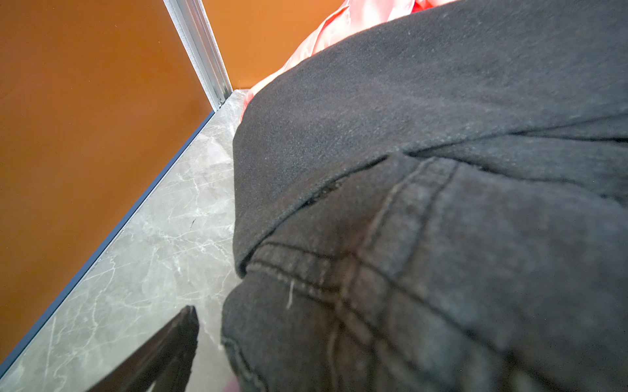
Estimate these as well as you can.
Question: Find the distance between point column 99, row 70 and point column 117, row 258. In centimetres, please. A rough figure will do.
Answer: 22 centimetres

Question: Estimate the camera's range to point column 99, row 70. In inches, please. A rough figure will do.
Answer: 11 inches

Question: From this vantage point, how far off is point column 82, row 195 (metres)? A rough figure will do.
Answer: 0.26 metres

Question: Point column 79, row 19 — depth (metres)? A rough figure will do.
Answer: 0.25 metres

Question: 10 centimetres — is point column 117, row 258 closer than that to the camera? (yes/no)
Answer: No

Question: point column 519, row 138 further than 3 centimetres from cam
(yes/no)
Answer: Yes

